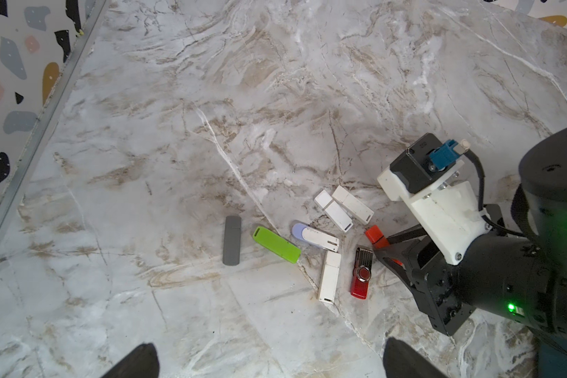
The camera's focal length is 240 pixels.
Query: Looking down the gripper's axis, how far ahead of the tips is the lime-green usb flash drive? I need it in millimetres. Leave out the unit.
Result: 173
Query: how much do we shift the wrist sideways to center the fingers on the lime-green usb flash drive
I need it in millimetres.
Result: 8 to the left
